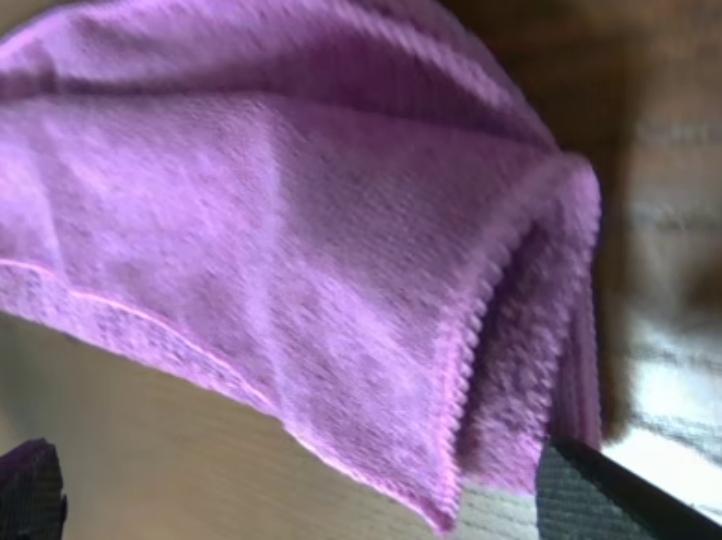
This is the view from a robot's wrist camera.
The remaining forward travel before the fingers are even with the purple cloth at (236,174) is 2.3 inches.
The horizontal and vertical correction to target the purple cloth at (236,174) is 0.5 inches to the left and 1.3 inches up.
